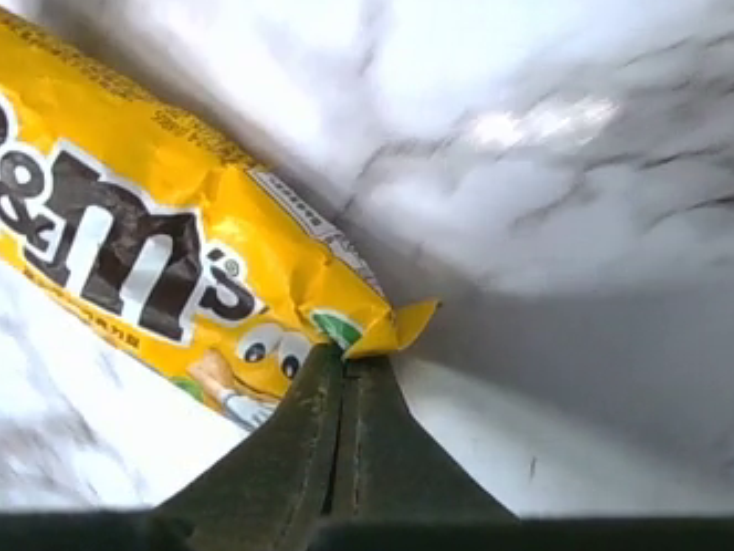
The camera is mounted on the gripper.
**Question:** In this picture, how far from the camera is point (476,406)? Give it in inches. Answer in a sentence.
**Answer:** Along the camera's viewing axis, point (476,406) is 6.0 inches out.

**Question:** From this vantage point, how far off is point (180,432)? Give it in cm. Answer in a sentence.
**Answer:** Measured from the camera, point (180,432) is 22.6 centimeters away.

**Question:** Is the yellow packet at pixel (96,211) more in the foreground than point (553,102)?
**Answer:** no

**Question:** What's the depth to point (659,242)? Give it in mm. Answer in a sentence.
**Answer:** In this image, the depth of point (659,242) is roughly 114 millimeters.

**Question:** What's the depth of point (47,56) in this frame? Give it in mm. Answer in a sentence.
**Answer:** In this image, the depth of point (47,56) is roughly 148 millimeters.

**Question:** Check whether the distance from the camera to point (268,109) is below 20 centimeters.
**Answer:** yes

